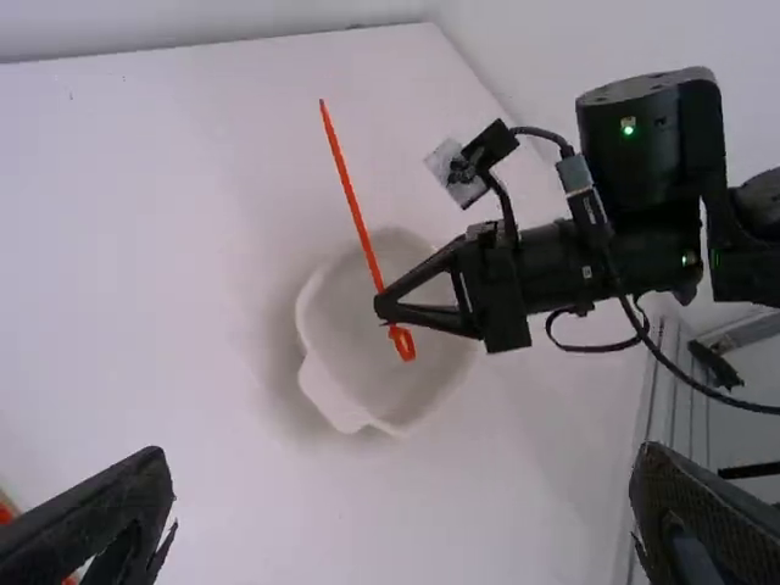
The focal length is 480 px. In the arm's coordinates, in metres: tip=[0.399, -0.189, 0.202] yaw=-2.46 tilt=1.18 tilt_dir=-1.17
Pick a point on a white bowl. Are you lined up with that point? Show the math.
White bowl: at (328, 388)
Going straight down, the gripper lands at: (151, 580)
Error right in the picture: about 0.073 m
Error up in the picture: about 0.115 m
Picture right, in the arm's axes = (cos(yaw), sin(yaw)) = (cos(-2.46), sin(-2.46)) = (-0.777, -0.630)
Picture up, in the arm's axes = (-sin(yaw), cos(yaw)) = (0.630, -0.777)
Move = error right * picture right + error up * picture up = 0.073 * (-0.777, -0.630) + 0.115 * (0.630, -0.777) = (0.016, -0.135) m
Goal = tip + move = (0.399, -0.189) + (0.016, -0.135) = (0.415, -0.324) m
Distance to move = sqrt(0.016^2 + (-0.135)^2) = 0.136 m
Lined up (within 0.02 m)? 0.136 >= 0.02, so no
